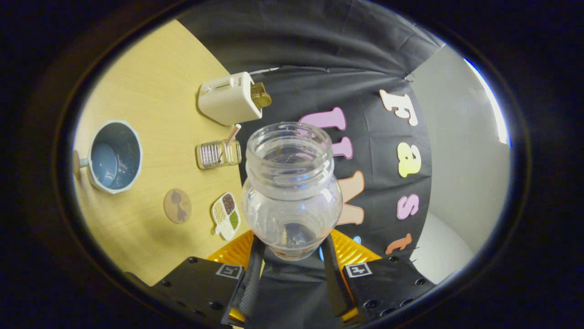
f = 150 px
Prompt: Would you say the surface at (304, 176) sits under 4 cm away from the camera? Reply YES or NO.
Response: NO

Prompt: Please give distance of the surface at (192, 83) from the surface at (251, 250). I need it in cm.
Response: 50.3 cm

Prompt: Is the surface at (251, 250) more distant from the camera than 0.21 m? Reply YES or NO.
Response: NO

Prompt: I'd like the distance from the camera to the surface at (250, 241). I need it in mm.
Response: 106 mm

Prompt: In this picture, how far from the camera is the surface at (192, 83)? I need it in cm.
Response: 29.5 cm

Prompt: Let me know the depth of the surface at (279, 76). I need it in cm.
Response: 81.4 cm

